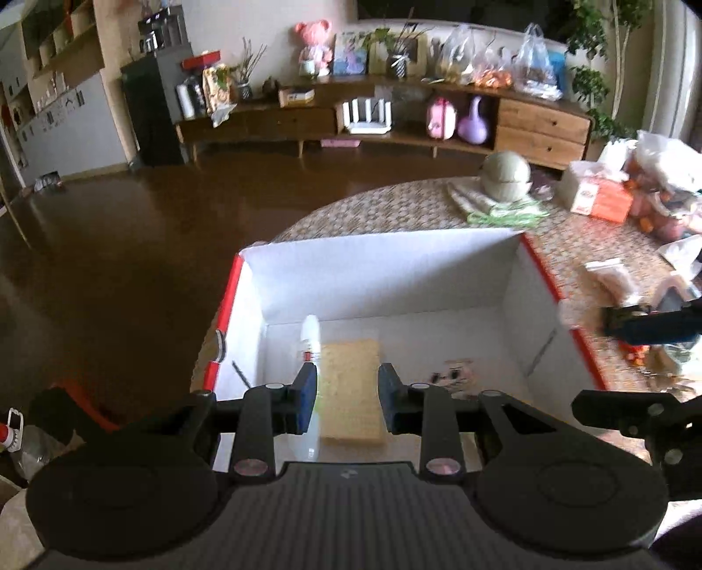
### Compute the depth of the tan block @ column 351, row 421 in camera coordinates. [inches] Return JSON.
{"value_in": 9.9}

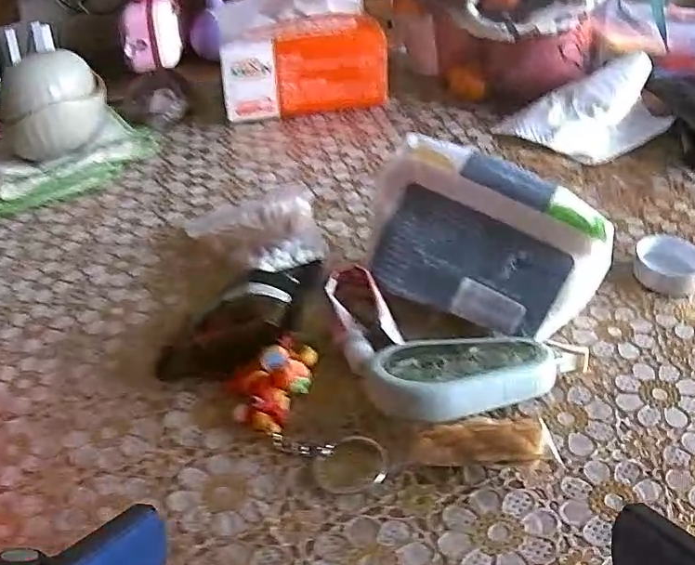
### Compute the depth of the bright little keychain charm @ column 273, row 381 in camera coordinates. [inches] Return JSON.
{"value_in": 11.4}

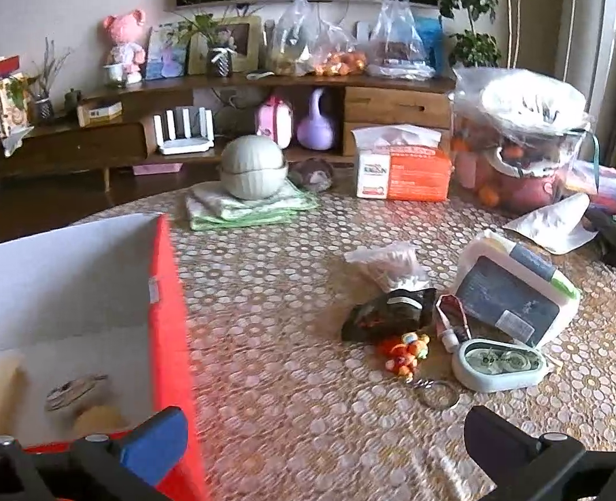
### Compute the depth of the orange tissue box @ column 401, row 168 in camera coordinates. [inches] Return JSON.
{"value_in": 22.3}

